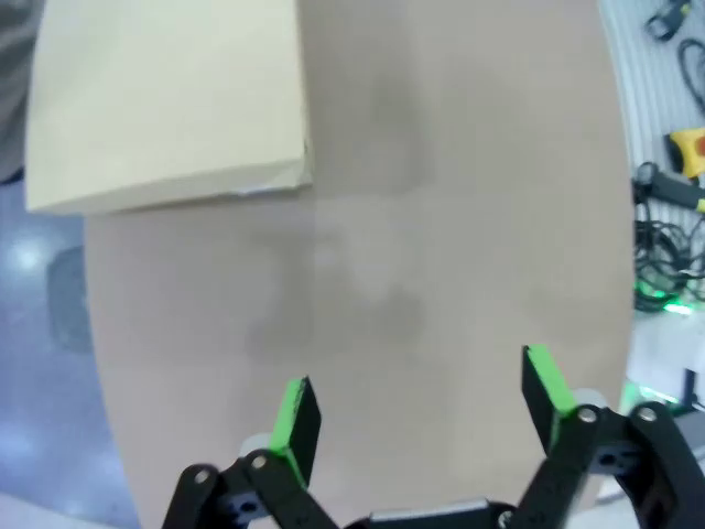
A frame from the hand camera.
> Between the point at (423, 470) and the point at (252, 63), which is at greater depth?
the point at (423, 470)
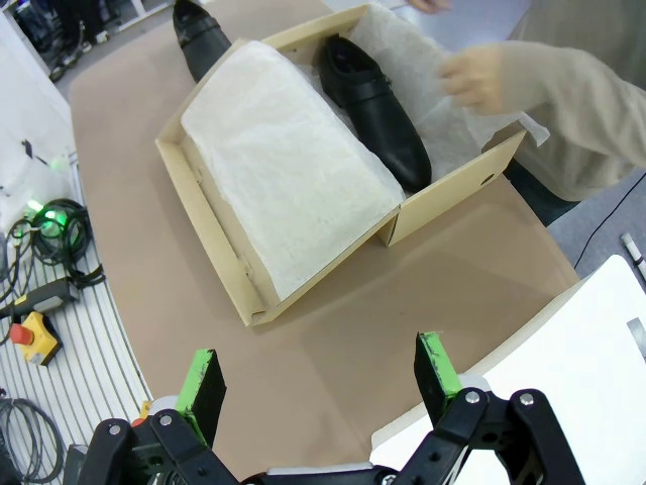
> Between the point at (254, 264) and the point at (587, 207), which is at greater depth?
the point at (587, 207)
